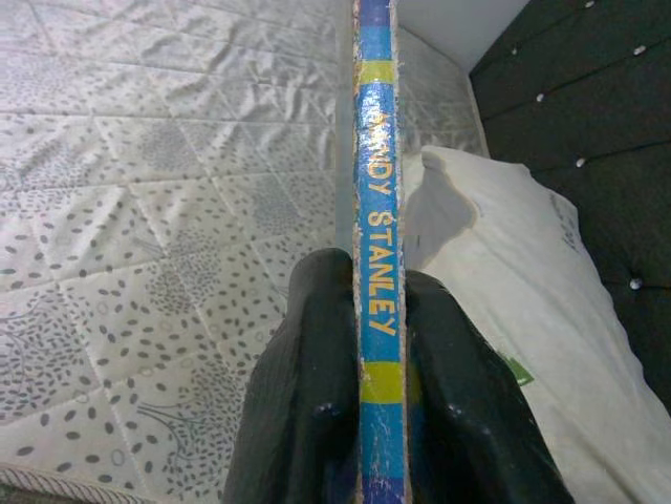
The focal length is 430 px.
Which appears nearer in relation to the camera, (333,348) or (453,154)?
(333,348)

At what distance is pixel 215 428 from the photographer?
0.369 m

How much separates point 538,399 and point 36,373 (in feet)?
1.400

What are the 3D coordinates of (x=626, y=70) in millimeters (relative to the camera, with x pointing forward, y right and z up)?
(813, 544, 346)

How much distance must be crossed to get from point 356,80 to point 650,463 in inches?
19.18

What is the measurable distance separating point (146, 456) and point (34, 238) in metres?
0.214

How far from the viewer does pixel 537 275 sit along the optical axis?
1.612 feet

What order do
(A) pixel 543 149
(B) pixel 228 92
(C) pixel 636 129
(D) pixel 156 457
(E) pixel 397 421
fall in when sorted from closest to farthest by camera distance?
1. (E) pixel 397 421
2. (D) pixel 156 457
3. (B) pixel 228 92
4. (C) pixel 636 129
5. (A) pixel 543 149

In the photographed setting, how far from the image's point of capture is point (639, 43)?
0.813 meters

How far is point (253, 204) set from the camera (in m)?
0.546

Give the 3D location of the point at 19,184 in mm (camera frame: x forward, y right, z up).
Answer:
(396, -301, 63)

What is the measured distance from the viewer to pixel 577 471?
378mm

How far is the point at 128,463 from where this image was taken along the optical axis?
32.3cm

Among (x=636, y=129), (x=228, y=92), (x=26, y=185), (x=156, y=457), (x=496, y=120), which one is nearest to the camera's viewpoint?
(x=156, y=457)

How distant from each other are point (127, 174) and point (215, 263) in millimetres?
138

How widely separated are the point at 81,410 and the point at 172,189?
0.253 meters

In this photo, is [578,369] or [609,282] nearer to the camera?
[578,369]

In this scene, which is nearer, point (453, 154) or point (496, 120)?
point (453, 154)

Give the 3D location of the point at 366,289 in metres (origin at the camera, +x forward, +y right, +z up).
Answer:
(0.067, 0.004, -0.006)

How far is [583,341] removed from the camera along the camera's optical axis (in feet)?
1.469

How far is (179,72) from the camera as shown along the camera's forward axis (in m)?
0.615

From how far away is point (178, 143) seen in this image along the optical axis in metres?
0.534

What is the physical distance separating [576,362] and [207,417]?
360 mm
